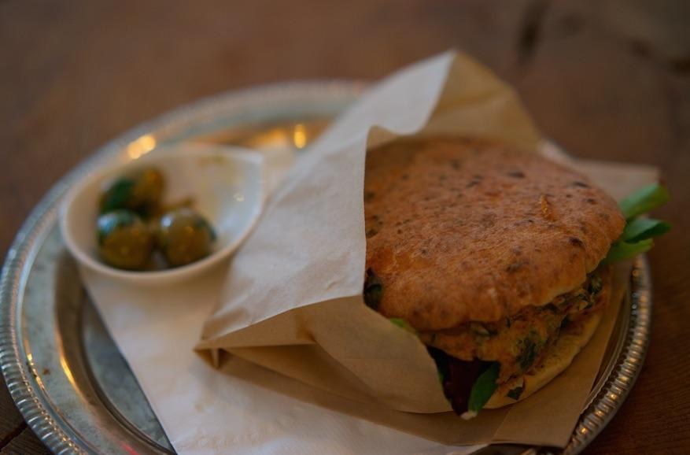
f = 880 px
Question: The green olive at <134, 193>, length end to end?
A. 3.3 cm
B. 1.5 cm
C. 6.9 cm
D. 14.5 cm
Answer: A. 3.3 cm

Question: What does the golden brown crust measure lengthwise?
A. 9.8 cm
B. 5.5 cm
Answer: A. 9.8 cm

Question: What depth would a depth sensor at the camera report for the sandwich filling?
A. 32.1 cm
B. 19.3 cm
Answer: A. 32.1 cm

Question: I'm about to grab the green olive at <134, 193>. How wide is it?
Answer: 2.0 cm

